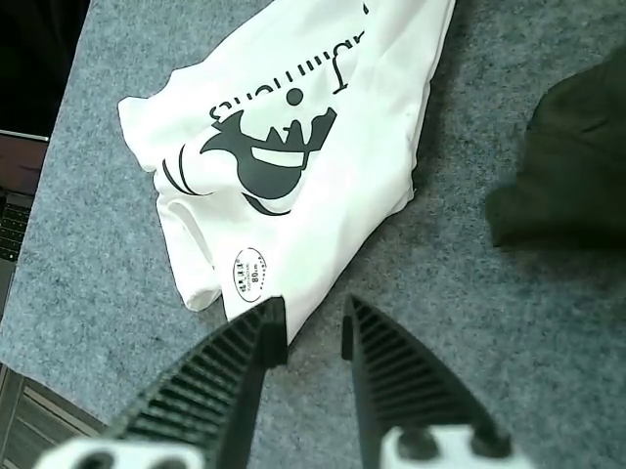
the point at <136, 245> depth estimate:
31.5 centimeters
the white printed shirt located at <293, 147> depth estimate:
25.0 centimeters
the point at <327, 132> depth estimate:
24.7 centimeters
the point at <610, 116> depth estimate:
19.1 centimeters
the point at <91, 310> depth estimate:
32.6 centimeters
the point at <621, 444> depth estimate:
21.1 centimeters
